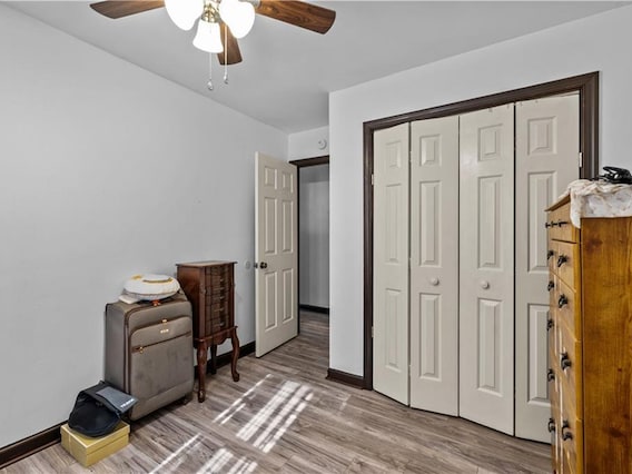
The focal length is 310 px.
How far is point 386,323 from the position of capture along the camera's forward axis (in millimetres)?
2474

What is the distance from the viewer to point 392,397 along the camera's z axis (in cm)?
242

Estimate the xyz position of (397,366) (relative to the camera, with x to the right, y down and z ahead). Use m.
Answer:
(0.62, 0.99, 2.41)

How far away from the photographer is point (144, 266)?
91.5 inches

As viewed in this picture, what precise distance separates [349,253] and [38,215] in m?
2.15

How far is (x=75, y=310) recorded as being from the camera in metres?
1.92

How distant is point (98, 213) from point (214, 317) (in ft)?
3.77

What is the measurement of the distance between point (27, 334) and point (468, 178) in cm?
289

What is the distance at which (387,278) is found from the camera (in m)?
2.47

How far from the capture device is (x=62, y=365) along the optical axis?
1.86 meters

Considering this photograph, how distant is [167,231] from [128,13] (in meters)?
1.52

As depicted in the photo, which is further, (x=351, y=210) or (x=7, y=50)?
(x=351, y=210)

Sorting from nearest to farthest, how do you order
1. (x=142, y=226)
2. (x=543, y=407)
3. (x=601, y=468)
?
(x=601, y=468) < (x=543, y=407) < (x=142, y=226)

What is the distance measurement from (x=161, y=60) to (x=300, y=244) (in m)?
3.59

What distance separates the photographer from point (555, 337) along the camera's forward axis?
1.50 m

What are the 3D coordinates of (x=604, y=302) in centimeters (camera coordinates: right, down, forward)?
(87, 20, 98)

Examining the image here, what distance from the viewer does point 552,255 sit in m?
1.59

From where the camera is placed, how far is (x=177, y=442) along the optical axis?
73.7 inches

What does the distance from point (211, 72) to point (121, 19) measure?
0.71m

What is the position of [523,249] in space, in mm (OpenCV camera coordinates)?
(1282, 79, 1999)

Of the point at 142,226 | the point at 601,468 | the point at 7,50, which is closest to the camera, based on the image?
the point at 601,468

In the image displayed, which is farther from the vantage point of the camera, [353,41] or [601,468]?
[353,41]
